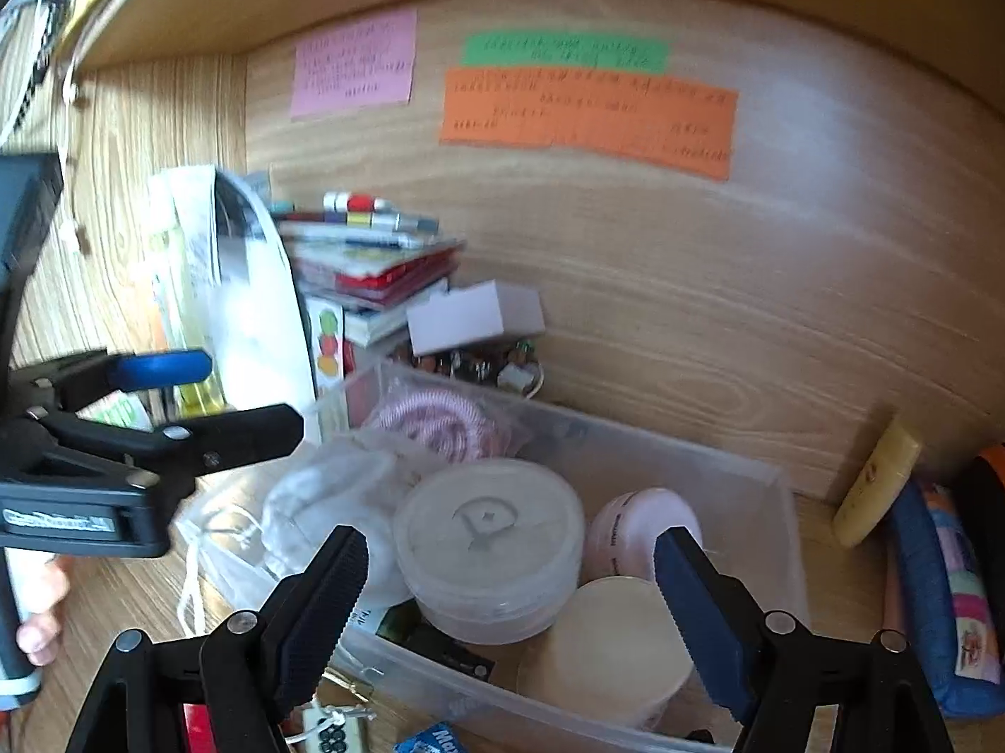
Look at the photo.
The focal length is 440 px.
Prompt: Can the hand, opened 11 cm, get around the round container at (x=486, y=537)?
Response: yes

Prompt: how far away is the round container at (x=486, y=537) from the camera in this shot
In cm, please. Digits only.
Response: 13.7

